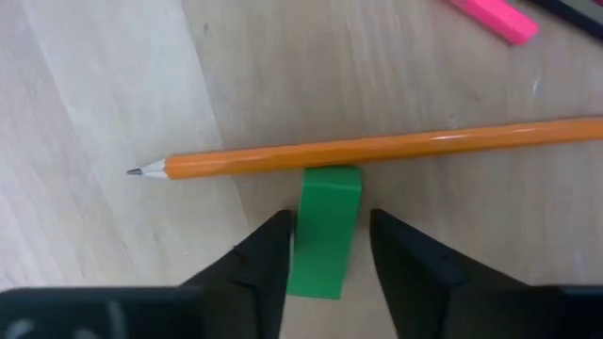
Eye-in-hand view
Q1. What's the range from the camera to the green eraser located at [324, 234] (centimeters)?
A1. Maybe 9.2 centimeters.

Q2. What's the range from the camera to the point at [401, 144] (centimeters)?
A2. Maybe 9.3 centimeters.

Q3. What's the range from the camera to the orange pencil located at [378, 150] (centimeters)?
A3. Maybe 9.4 centimeters.

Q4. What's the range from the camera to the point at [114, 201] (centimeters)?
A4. Maybe 9.9 centimeters.

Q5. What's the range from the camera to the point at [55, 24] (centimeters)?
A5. Maybe 8.5 centimeters.

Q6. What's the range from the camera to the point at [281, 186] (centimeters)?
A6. Maybe 9.8 centimeters.

